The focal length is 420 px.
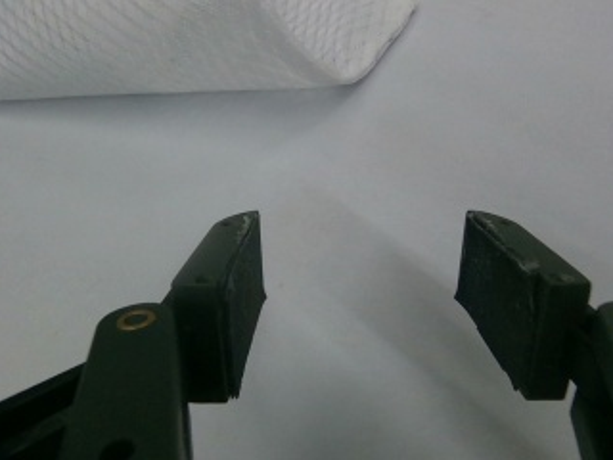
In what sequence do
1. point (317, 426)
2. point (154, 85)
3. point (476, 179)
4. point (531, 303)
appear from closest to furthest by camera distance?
point (531, 303) < point (317, 426) < point (476, 179) < point (154, 85)

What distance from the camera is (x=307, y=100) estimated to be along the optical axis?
0.567 feet

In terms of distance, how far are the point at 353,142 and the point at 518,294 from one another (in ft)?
0.325

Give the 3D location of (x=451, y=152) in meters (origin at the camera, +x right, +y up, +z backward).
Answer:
(0.053, 0.028, -0.148)

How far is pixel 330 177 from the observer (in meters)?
0.155

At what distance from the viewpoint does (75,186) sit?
18.2 centimetres

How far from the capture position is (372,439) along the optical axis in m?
0.115

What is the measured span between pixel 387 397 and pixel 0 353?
13.6cm

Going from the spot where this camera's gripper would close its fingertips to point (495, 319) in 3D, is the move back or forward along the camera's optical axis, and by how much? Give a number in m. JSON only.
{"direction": "back", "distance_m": 0.029}

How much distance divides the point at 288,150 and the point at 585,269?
11.1cm

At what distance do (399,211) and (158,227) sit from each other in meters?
0.091

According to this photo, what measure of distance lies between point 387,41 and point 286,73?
0.163ft

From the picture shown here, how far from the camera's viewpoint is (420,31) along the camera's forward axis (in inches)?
6.91

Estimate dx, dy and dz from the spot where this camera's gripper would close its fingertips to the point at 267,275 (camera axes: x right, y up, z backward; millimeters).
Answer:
(-31, -9, -33)

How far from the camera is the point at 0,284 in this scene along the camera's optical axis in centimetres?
16.8

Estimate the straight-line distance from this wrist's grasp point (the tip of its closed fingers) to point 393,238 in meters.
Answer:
0.031

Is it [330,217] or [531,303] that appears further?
[330,217]

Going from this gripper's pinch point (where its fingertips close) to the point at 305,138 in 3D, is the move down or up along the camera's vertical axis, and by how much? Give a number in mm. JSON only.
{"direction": "up", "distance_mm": 42}

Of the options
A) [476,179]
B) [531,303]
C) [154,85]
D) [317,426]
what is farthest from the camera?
[154,85]

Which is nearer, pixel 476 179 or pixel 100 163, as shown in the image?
pixel 476 179

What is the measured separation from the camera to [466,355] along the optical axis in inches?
4.68

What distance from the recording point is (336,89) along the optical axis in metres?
0.172

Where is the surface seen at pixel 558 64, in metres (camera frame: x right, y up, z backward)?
(0.098, 0.064, -0.153)

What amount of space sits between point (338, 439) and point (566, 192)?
10.7 centimetres

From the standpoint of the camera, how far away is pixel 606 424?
0.058 m

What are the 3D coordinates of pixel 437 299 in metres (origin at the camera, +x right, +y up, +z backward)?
(0.041, -0.022, -0.128)

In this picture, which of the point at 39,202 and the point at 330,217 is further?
the point at 39,202
